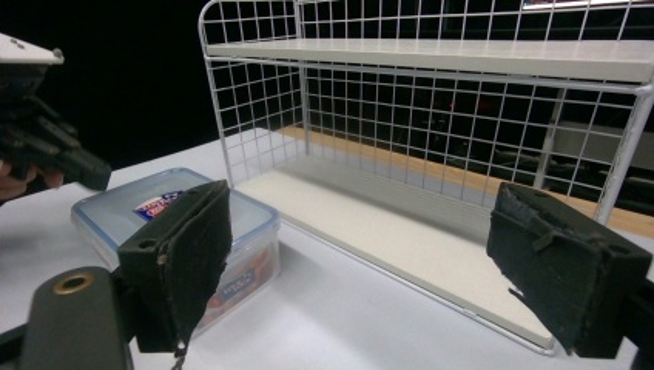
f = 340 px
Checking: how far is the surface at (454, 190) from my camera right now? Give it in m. 0.458 m.
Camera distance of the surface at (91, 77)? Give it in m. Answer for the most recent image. 0.650 m.
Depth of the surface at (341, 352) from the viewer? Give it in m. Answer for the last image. 0.249 m.
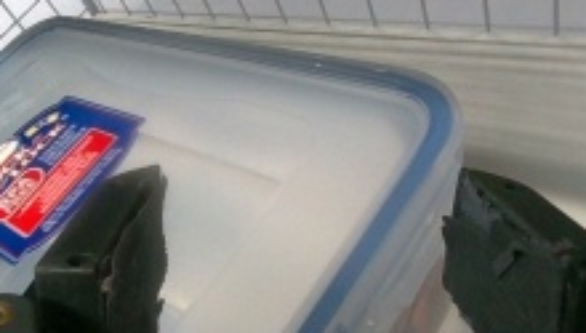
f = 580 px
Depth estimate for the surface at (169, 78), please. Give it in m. 0.192 m.
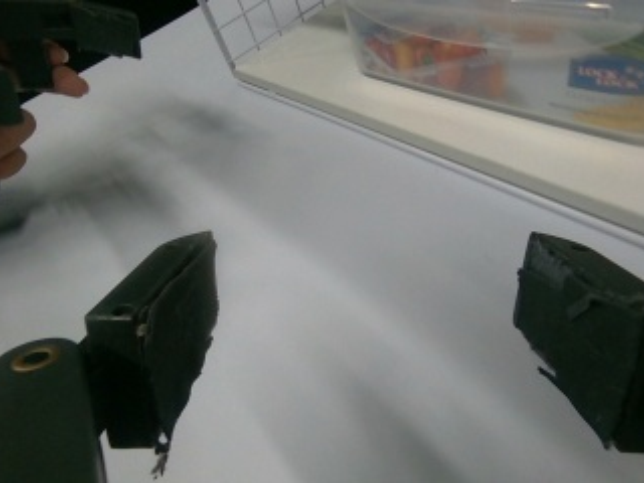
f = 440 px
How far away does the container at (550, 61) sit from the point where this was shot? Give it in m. 0.183 m.
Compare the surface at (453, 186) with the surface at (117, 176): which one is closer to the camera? The surface at (453, 186).
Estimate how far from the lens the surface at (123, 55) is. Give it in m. 0.255 m.
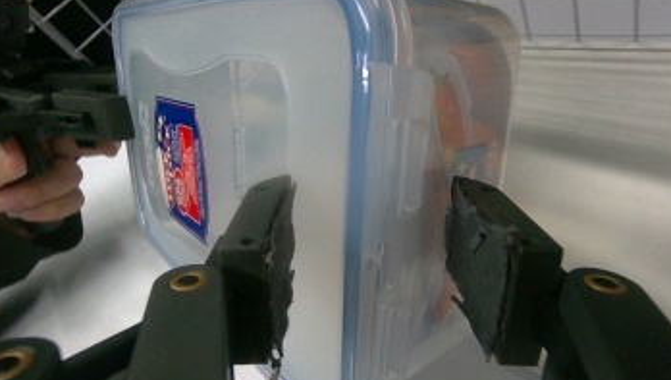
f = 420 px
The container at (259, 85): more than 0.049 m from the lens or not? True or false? True.
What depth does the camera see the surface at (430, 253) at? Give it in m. 0.101 m.
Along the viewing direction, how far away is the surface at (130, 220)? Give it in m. 0.363 m.
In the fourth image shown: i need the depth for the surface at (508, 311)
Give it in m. 0.073 m.
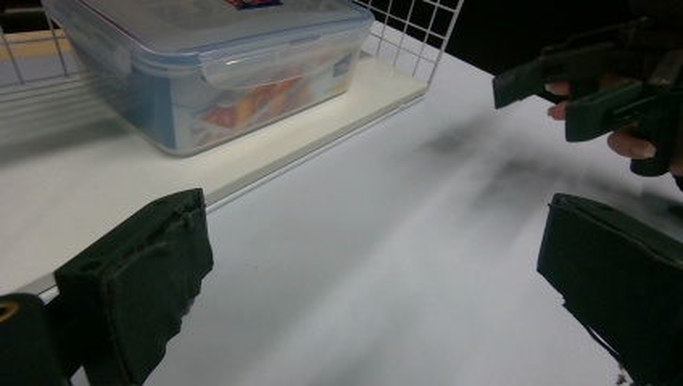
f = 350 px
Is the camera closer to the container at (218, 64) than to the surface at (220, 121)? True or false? True.
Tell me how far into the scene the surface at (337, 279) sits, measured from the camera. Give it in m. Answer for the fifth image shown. 0.190 m.
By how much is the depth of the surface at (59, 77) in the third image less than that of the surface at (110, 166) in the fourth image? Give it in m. 0.203 m.
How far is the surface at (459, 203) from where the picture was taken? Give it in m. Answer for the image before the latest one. 0.094 m.
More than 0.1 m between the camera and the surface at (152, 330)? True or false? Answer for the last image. False.
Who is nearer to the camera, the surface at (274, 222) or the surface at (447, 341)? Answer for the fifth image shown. The surface at (447, 341).
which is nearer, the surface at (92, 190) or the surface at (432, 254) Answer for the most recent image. The surface at (92, 190).
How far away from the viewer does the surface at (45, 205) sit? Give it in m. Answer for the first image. 0.465 m.
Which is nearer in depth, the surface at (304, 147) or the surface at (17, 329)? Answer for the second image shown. The surface at (17, 329).
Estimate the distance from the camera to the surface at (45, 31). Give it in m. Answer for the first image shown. 0.589 m.
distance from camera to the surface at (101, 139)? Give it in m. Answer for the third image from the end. 0.362 m.
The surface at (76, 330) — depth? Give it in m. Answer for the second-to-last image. 0.302 m.
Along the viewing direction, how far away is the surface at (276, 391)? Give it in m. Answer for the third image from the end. 0.170 m.
